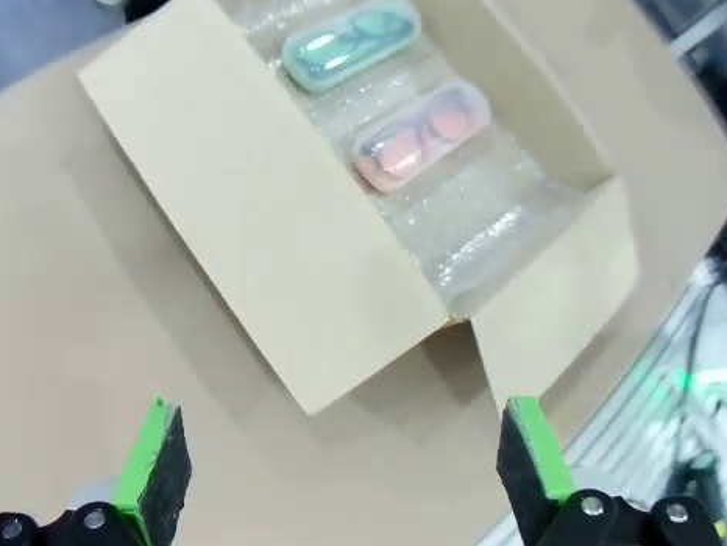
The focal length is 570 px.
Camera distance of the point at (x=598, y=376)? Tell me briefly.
Looks like 57.8 centimeters.
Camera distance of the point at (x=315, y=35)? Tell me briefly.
Looks like 52.1 centimeters.
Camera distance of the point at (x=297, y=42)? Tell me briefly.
Looks like 51.3 centimeters.
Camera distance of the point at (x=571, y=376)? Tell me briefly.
Looks like 56.5 centimeters.
